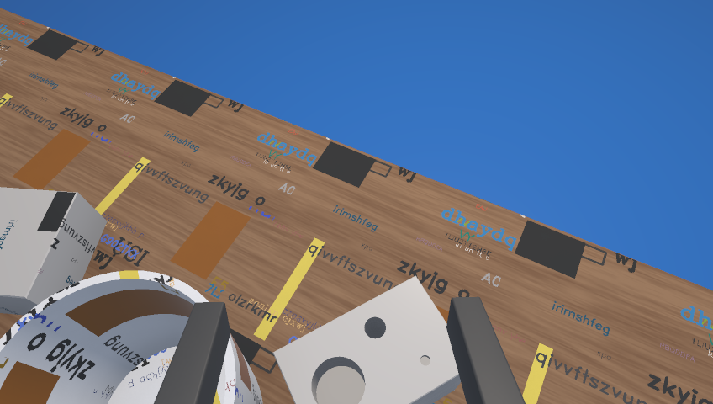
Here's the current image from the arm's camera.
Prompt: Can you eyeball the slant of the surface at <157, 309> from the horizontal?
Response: 85°

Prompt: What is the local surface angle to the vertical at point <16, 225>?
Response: 90°

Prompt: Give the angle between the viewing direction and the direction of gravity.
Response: 31°

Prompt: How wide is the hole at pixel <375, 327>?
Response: 1.2 cm

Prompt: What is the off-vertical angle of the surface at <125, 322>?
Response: 5°

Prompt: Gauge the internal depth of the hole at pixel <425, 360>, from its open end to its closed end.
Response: 0.3 cm

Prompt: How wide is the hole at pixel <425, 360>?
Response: 0.5 cm

